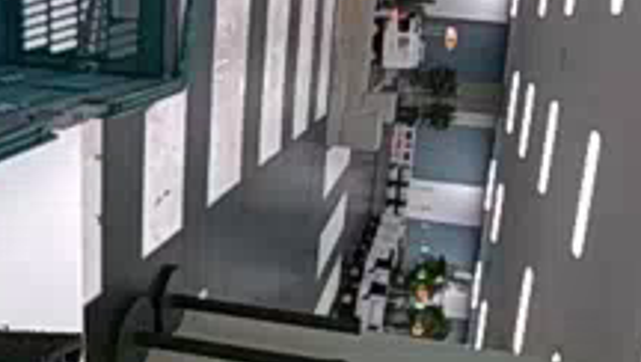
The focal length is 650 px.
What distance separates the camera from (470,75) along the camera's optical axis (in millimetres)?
11644

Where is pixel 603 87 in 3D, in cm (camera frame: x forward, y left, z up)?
(614.2, -274.5, 90.9)

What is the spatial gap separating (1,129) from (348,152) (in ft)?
27.279

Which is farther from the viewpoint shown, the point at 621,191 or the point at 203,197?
the point at 621,191

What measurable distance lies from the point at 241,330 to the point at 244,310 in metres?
0.398

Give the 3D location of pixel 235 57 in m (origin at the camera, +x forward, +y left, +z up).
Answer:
(3.483, 0.459, 0.675)

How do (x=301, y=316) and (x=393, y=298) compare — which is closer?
(x=301, y=316)

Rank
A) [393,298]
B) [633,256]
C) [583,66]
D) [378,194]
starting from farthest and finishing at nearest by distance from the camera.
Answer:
1. [378,194]
2. [393,298]
3. [583,66]
4. [633,256]

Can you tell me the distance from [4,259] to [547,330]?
753.3 cm

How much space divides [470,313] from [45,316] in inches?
462.24

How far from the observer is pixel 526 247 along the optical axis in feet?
29.509

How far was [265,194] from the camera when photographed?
459.9 centimetres

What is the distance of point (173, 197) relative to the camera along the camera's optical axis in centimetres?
291.7

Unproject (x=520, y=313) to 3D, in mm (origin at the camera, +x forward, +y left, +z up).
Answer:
(8765, -2703, -1772)

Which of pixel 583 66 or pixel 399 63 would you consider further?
pixel 399 63

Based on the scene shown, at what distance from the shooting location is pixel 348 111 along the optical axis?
7024mm

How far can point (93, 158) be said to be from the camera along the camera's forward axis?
2.169 m

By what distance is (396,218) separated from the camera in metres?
12.029

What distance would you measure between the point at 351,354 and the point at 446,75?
30.132 ft

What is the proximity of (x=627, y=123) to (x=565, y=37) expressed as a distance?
319.4 centimetres

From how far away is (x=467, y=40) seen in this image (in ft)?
37.618

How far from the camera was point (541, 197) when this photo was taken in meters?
8.420

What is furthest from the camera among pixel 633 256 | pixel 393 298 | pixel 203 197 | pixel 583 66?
pixel 393 298
